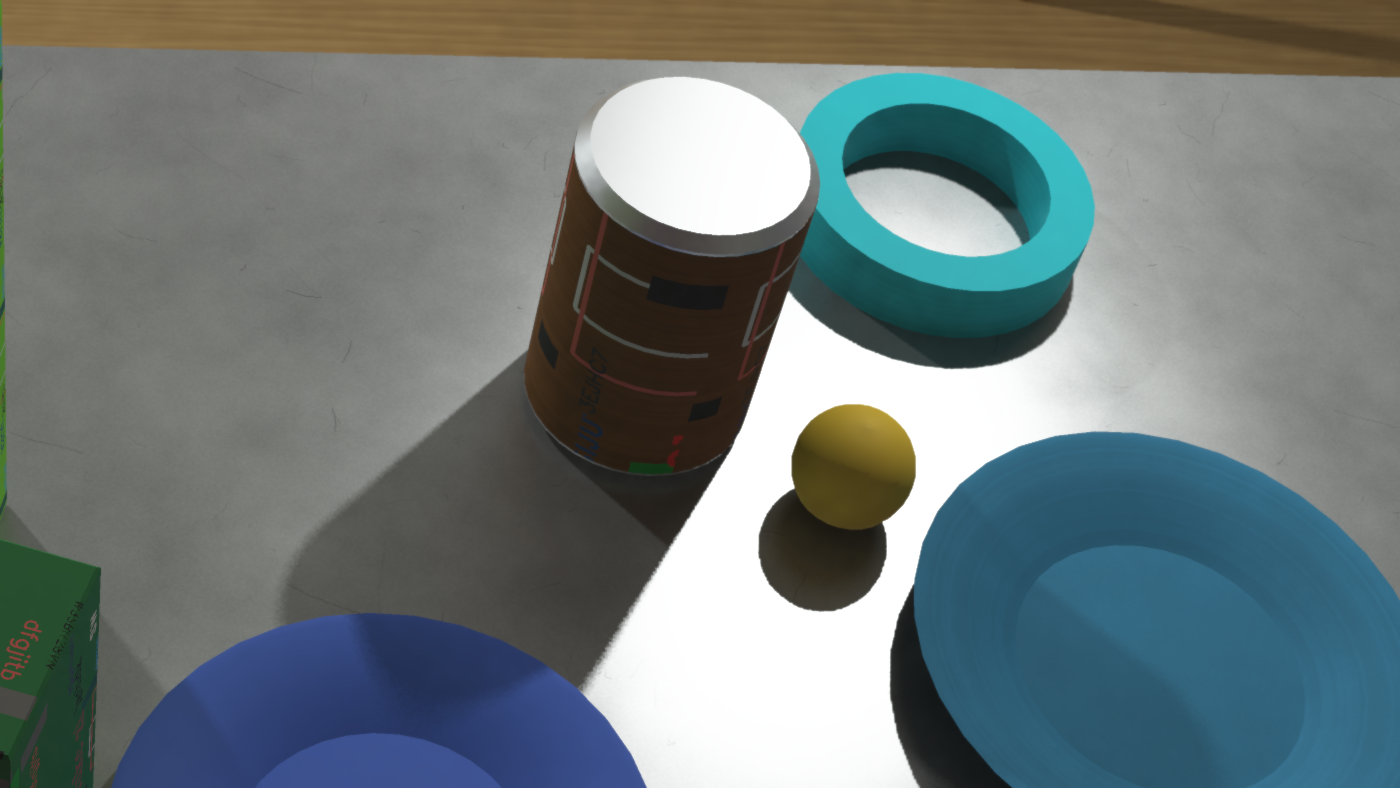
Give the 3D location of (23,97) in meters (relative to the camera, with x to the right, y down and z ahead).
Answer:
(-0.230, -0.101, 0.849)

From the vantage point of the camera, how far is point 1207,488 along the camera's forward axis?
2.695ft

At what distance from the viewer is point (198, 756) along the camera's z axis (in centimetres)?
68.4

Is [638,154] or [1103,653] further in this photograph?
[1103,653]

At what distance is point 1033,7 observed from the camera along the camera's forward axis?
205.4 centimetres

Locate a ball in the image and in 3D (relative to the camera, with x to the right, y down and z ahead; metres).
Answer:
(853, 466), at (0.047, 0.022, 0.769)

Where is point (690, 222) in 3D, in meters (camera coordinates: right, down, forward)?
(-0.003, -0.049, 0.716)

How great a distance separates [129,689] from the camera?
0.706m

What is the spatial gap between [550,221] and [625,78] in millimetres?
83

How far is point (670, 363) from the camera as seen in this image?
2.460ft

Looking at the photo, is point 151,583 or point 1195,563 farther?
point 1195,563

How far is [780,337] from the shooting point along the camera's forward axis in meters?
0.847

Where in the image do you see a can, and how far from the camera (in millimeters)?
(667,273), 721 millimeters

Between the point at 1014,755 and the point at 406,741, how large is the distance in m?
0.178

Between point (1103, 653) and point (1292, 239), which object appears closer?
point (1103, 653)

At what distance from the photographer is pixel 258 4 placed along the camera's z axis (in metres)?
1.869

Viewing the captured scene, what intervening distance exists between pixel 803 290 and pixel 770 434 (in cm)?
6.9

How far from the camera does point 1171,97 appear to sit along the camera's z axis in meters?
0.973

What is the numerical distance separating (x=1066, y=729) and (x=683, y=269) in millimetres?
184
